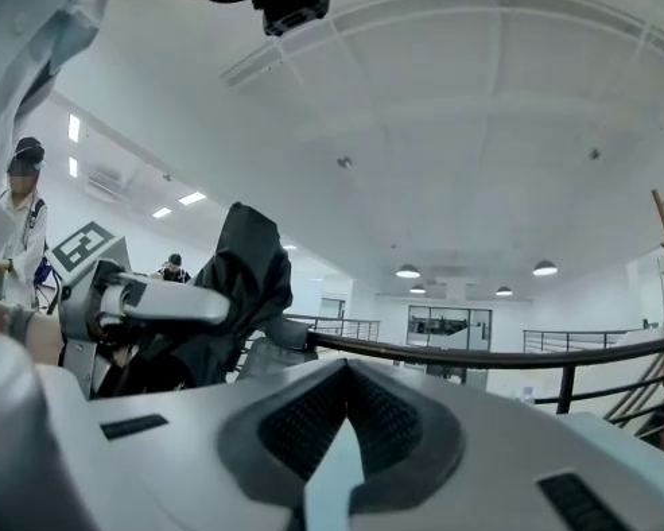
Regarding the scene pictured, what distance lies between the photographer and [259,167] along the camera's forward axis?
100.56 inches

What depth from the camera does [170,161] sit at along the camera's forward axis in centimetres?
165.3

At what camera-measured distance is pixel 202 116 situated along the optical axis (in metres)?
1.747

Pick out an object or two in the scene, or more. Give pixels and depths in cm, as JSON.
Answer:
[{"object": "umbrella", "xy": [233, 285], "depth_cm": 16.1}]

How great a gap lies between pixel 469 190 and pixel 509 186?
0.748m

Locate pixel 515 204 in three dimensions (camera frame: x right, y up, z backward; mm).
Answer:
(3559, 1188, -2976)

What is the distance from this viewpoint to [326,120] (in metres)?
2.427

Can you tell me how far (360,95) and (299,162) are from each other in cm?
140.7

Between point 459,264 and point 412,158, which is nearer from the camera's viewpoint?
point 412,158

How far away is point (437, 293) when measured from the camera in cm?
653.8

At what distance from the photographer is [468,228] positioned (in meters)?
4.092

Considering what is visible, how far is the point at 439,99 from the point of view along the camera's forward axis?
1762mm

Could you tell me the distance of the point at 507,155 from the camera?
7.075 ft

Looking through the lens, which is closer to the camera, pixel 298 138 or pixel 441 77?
pixel 441 77

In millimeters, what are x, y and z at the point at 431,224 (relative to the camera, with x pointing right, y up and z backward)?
(2289, 945, -4286)

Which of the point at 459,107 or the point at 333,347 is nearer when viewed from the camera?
the point at 333,347

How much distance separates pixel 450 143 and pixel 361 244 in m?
3.230

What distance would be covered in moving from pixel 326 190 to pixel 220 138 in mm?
2064
